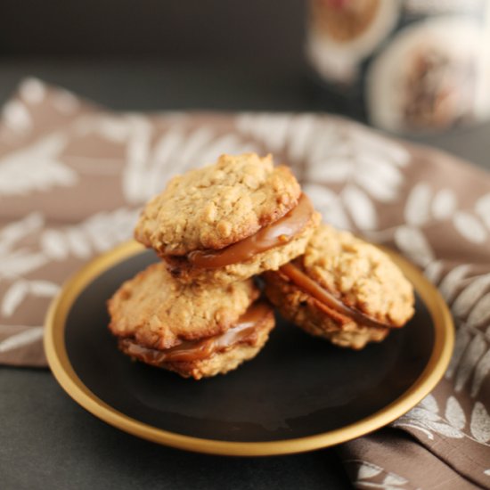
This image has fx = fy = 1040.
[request] I need the length of the dark ceramic plate at 258,388. Report lengths in m. Just the number.
[reply] 0.155
[request] I need the length of the cookie stack. Report lengths in m. Just the number.
[reply] 0.114
[request] I need the length of the sandwich cookie at 229,221. Report lengths in m. Just the number.
[reply] 0.069
